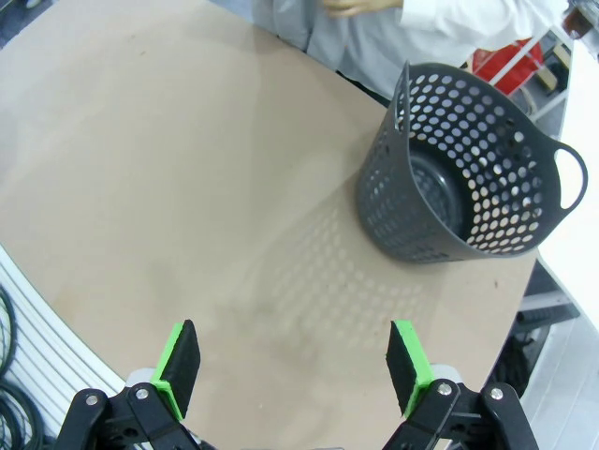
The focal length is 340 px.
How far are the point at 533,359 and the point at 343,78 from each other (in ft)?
5.740

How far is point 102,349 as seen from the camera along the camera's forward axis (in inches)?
15.44

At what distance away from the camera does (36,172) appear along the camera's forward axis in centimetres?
42.7

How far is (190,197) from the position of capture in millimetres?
467

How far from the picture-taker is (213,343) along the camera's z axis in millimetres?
426

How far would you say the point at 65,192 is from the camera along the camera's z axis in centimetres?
43.1

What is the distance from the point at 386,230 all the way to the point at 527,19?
38.5 cm

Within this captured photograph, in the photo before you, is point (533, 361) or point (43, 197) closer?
point (43, 197)

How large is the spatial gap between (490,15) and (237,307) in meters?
0.541

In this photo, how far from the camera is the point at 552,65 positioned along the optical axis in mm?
2025

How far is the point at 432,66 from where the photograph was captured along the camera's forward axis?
379 millimetres

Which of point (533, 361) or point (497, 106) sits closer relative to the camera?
point (497, 106)

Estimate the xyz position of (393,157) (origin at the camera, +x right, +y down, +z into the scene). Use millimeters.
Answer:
(97, -79, 335)

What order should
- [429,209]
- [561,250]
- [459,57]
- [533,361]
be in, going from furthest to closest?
1. [533,361]
2. [561,250]
3. [459,57]
4. [429,209]

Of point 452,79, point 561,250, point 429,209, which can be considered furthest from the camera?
point 561,250

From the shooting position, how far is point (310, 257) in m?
0.478

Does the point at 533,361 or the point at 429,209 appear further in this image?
the point at 533,361

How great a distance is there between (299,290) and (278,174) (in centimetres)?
17.1

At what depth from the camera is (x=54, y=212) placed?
16.58 inches

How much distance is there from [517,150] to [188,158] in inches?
19.18

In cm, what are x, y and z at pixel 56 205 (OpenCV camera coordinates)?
(-37.1, -4.3, 42.4)

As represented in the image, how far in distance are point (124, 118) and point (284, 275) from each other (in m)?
0.357

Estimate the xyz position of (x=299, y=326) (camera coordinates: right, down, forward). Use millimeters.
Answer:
(-1, 127, 453)
